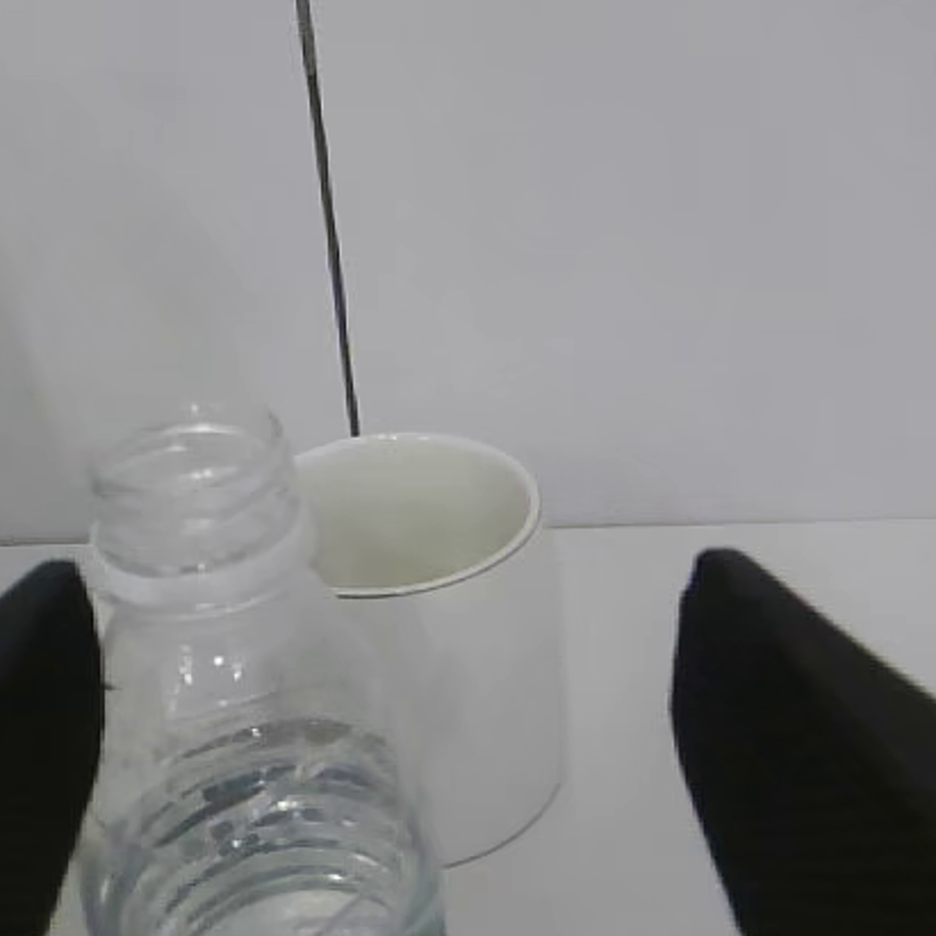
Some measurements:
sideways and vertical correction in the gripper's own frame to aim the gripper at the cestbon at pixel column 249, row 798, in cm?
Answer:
2.1 centimeters to the left; 4.7 centimeters down
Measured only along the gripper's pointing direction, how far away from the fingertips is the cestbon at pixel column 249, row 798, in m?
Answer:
around 0.029 meters
